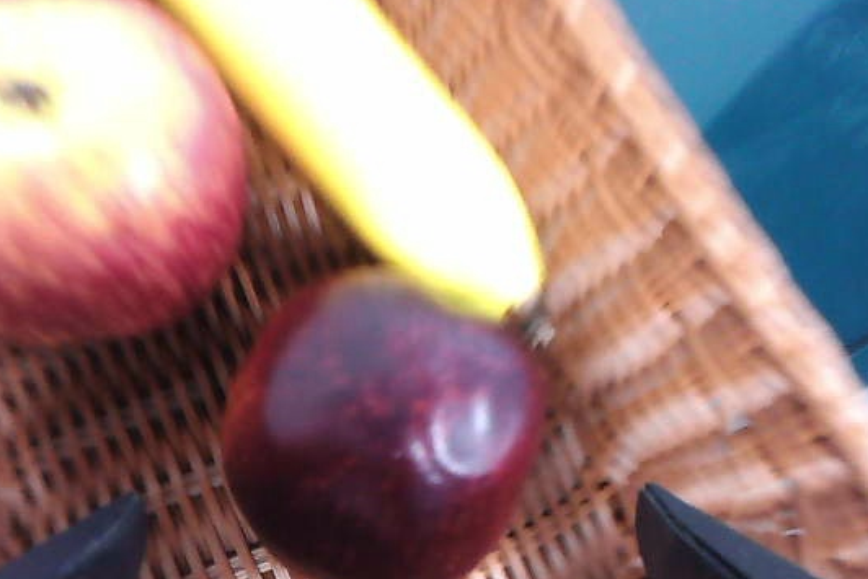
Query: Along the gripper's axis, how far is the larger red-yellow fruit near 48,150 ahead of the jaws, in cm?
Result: 2.2 centimetres.
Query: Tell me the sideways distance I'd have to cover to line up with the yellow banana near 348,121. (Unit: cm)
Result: It comes to 1.1 centimetres to the left.
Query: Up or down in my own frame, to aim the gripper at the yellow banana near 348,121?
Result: Move up.
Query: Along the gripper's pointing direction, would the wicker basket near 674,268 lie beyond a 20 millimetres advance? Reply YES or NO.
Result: YES
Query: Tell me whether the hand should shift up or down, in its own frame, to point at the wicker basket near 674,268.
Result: The gripper should go up.
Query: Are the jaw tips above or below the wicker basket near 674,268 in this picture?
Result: In the picture, the jaw tips are below the wicker basket near 674,268.
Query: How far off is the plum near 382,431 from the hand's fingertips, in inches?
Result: 0.5 inches away.
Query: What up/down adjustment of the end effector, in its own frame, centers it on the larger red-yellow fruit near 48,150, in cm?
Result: It's 5.6 centimetres up in the gripper's frame.
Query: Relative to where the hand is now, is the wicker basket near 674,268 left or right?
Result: Hmm, right.
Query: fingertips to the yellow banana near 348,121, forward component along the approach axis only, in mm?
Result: 62 millimetres along the approach axis.
